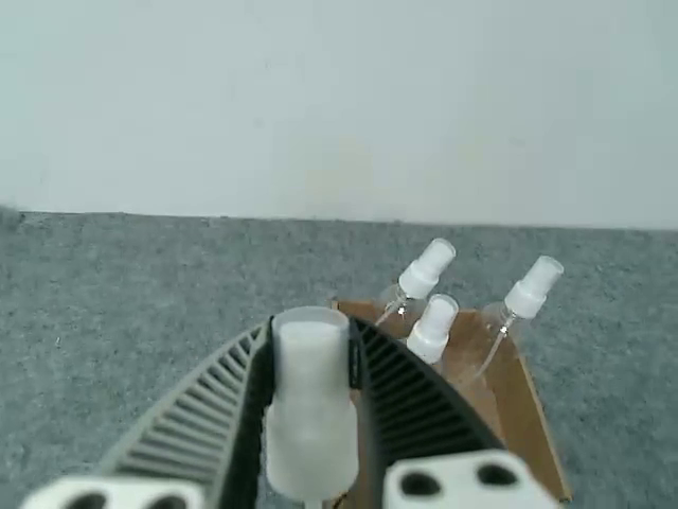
From the camera, how far is the pale wall at (339, 95)?
A: 441 millimetres
B: 128 millimetres
C: 238 millimetres
D: 817 millimetres
-> A
Give me the range from the camera to point (317, 220).
A: 330 millimetres
B: 203 millimetres
C: 538 millimetres
D: 876 millimetres
-> C
Distance of point (163, 105) from the lens?
A: 434 millimetres
B: 259 millimetres
C: 727 millimetres
-> A
What's the z-distance of point (626, 349) from the camera?
A: 461 millimetres
B: 304 millimetres
C: 201 millimetres
D: 698 millimetres
-> A
